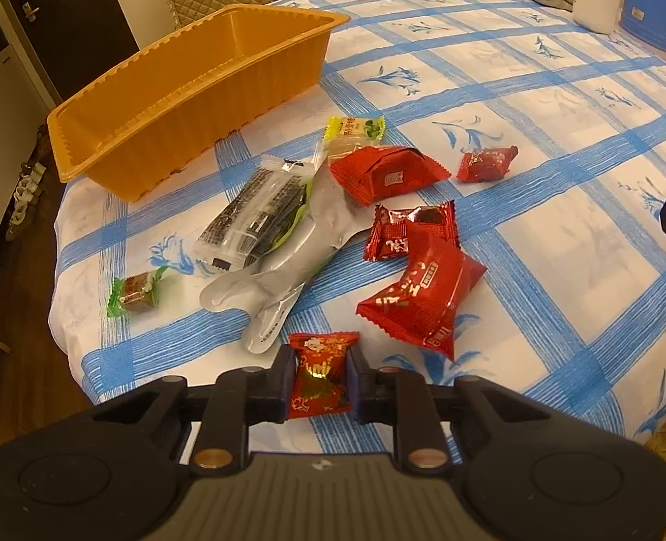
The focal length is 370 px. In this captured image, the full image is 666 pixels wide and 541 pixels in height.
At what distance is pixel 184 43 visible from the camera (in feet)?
1.144

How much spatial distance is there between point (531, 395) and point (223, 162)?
26.4 centimetres

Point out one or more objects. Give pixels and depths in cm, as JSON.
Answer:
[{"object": "flatter red wrapper", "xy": [413, 230], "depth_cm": 18.3}, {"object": "crumpled silver pouch", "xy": [291, 258], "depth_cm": 18.6}, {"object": "yellow-green packet", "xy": [355, 129], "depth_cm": 25.4}, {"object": "counter", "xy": [552, 258], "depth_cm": 18.8}, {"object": "orange tray", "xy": [193, 96], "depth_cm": 22.1}, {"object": "large red packet", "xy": [421, 297], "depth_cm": 15.1}]

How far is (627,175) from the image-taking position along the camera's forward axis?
0.706 feet

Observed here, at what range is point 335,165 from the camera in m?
0.232

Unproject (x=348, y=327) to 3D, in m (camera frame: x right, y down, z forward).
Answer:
(0.008, 0.029, 0.184)

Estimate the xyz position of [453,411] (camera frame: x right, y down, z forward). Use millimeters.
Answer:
(32, 37, 88)

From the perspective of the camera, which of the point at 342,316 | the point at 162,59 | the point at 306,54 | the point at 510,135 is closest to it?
the point at 342,316

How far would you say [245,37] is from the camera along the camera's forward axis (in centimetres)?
37.6

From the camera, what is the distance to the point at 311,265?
192 millimetres

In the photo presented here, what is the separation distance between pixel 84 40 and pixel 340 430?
326.4 cm

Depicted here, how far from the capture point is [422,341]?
0.505ft

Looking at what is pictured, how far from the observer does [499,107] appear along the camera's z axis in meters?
0.272

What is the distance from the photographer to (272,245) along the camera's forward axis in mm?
191

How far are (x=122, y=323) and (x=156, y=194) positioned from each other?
11.5 cm

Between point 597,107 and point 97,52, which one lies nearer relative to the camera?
point 597,107

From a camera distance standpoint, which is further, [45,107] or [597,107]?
[45,107]

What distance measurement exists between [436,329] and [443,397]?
6.5 centimetres
